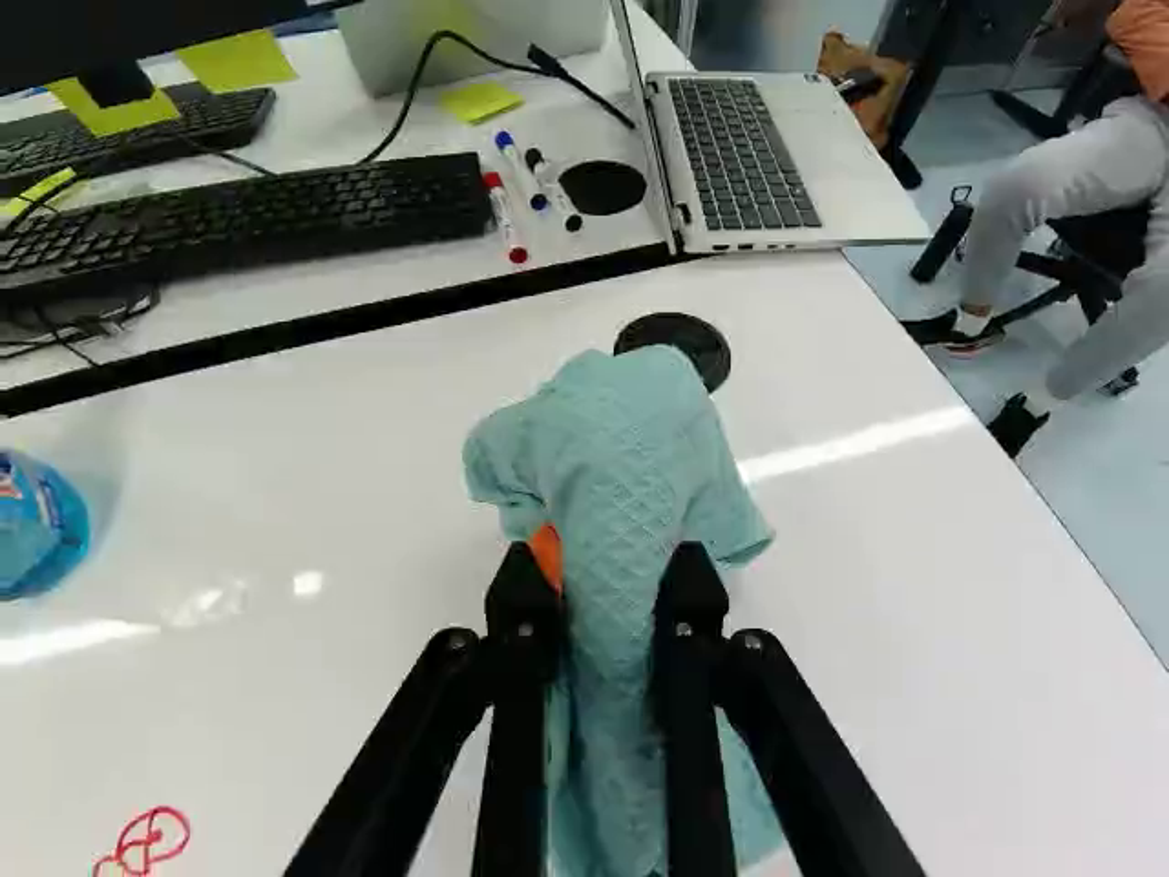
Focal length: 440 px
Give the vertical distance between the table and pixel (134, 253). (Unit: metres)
0.035 m.

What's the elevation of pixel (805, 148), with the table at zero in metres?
0.016 m.

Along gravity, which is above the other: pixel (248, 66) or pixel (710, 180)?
Pixel (248, 66).

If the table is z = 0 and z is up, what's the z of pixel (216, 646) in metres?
0.000 m.

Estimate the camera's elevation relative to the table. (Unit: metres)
0.266 m.

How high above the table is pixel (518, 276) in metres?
0.000 m.

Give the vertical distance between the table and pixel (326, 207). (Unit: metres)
0.029 m.

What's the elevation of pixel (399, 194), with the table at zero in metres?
0.027 m.

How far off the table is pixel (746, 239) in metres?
0.017 m.

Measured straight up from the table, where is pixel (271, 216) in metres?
0.032 m.

